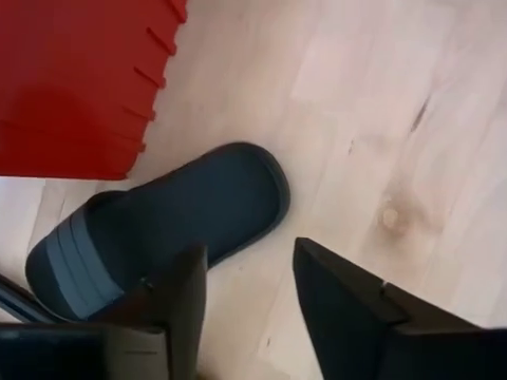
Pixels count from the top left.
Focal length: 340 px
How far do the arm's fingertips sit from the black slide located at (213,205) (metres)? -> 0.169
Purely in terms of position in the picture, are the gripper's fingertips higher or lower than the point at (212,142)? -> lower
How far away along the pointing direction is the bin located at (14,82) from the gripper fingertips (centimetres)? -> 7.6
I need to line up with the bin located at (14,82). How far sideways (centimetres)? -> left by 10.5
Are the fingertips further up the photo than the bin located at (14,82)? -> no
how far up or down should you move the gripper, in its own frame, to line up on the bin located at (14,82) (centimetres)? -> up by 5.0
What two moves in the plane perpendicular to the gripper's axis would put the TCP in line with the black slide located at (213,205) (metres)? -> left by 0.007, down by 0.049
